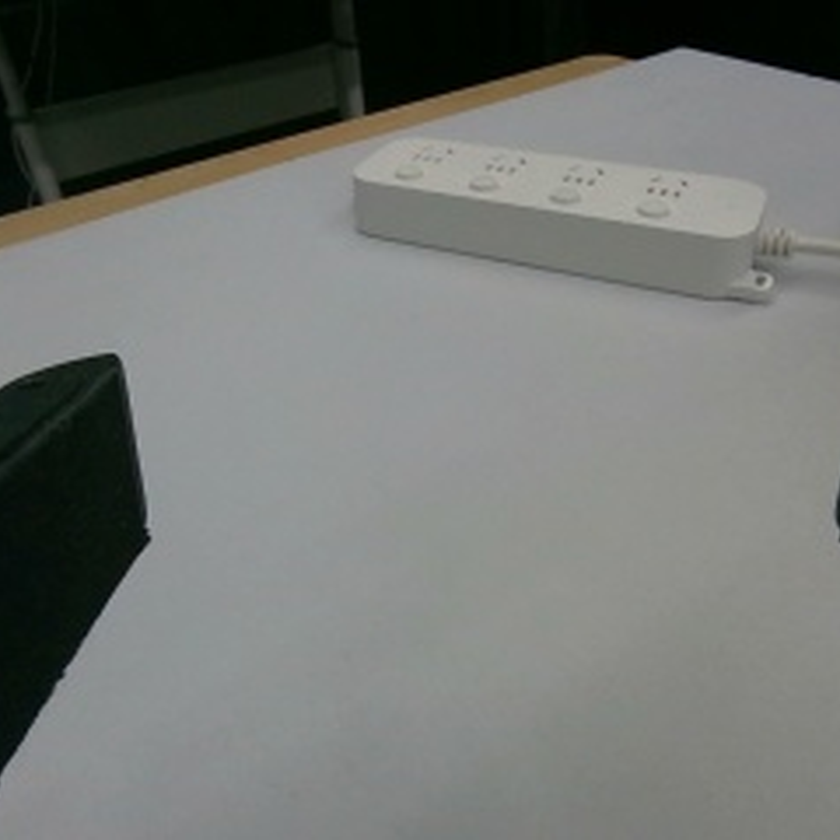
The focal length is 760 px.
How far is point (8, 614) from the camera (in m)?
0.069
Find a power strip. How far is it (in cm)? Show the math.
Location: (635, 225)
Edges: (356, 186), (755, 243)
Size in pixels = √((755 − 356)² + (243 − 186)²) = 403 px
Actual size ≈ 19.5 cm
Depth = focal length × actual size ÷ size in pixels = 760 × 19.5 ÷ 403 = 36.8 cm
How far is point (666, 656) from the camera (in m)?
0.200
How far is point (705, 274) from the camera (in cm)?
33.8
